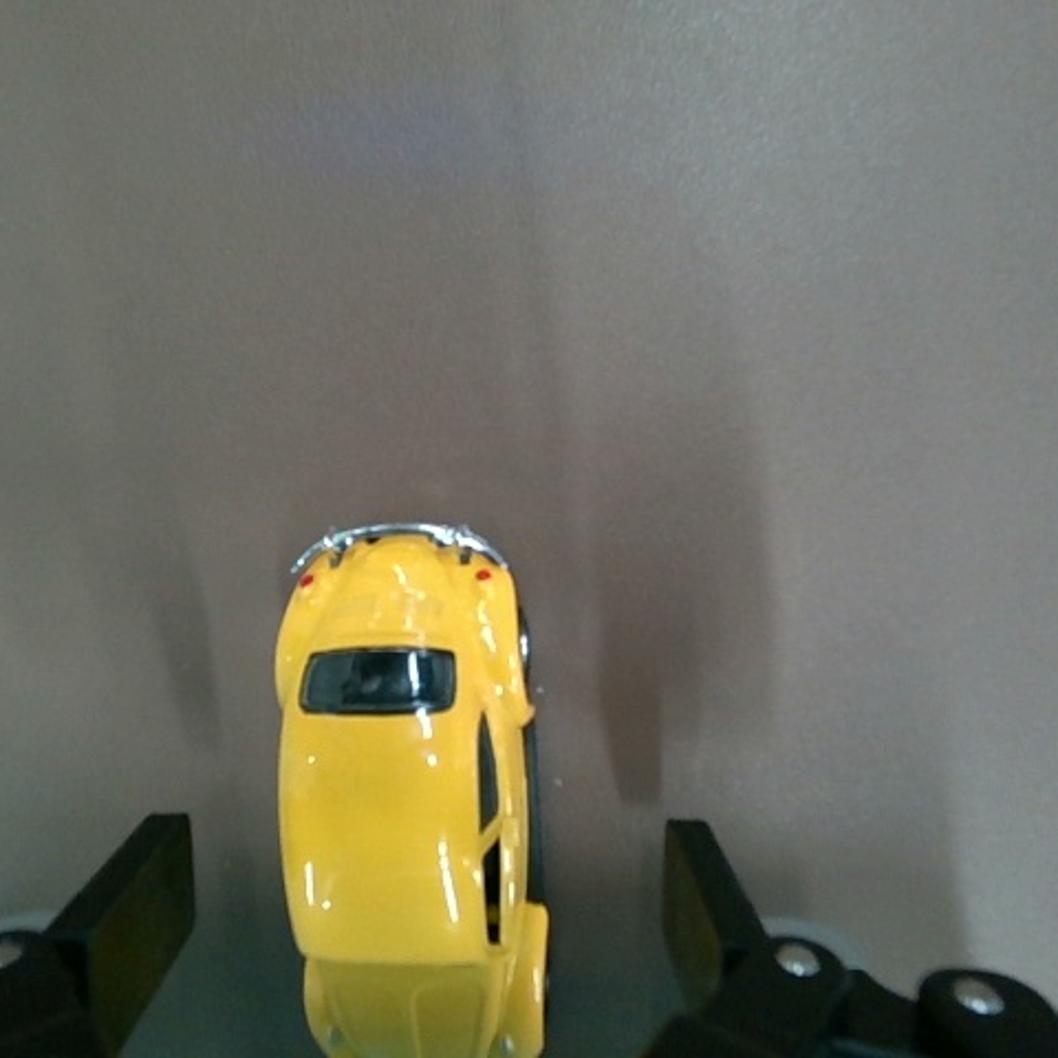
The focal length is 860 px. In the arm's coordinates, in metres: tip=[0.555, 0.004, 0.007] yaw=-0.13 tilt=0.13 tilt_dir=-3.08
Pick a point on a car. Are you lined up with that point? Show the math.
Car: pixel (411, 796)
Going straight down, the gripper lands at: (436, 842)
Offset right in the picture ≈ 0.002 m
Offset up in the picture ≈ 0.022 m
Picture right, in the arm's axes = (cos(yaw), sin(yaw)) = (cos(-0.13), sin(-0.13)) = (0.992, -0.130)
Picture up, in the arm's axes = (-sin(yaw), cos(yaw)) = (0.130, 0.992)
Move = offset right · picture right + offset up · picture up = 0.002 · (0.992, -0.130) + 0.022 · (0.130, 0.992) = (0.005, 0.022) m
Target = tip + move = (0.555, 0.004) + (0.005, 0.022) = (0.560, 0.026) m
Distance to move = √(0.005² + 0.022²) = 0.023 m
Lined up (within 0.02 m)? 0.023 ≥ 0.02, so no
